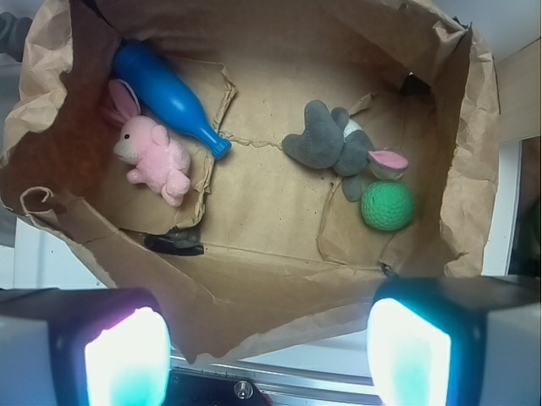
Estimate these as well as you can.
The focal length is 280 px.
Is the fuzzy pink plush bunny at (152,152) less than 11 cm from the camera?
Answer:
No.
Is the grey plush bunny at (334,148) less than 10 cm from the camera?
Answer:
No.
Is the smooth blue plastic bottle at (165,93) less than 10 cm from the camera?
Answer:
No.
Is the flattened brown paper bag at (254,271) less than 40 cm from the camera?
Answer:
Yes.
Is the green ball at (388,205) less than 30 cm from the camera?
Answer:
Yes.
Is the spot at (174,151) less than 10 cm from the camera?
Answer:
No.
